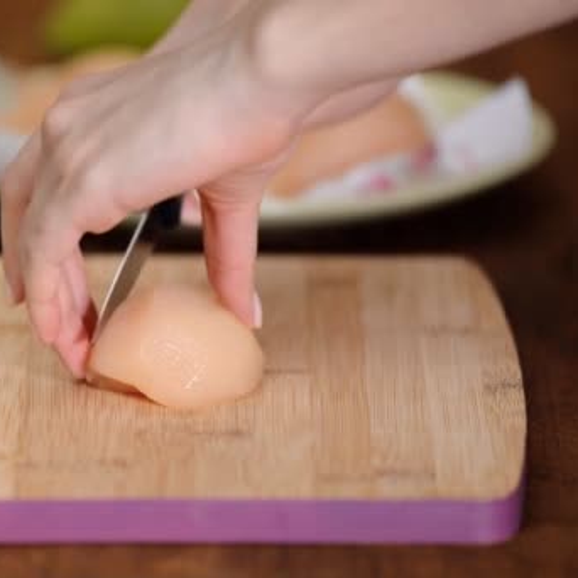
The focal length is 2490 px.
(1) How far back from the lens is the bamboo cutting board, in centimetres? Digits only.
Solution: 91.1
(2) What's the depth of the white ceramic plate in this frame, in centimetres? Digits only.
Solution: 114.8
(3) Pixel (502,249): how much farther than pixel (127,127), in centimetres? Digits only.
Solution: 28.9
(4) The knife is how far from the camera, in centimetres? Digits only.
Solution: 103.2
(5) How far off is the white ceramic plate located at (301,208) from the bamboo cutting board located at (225,474), in centimetres? Digits only.
Solution: 26.2
(6) I'm wondering how far pixel (127,127) is from pixel (49,367). Report lengths in centimetres. Digits only.
Solution: 14.8
(7) What depth would a depth sensor at the camera report for pixel (49,367), in centimetres? Digits only.
Solution: 100.8
(8) camera to pixel (225,288) distance pls
Report lengths in centimetres. Digits only.
Solution: 99.6
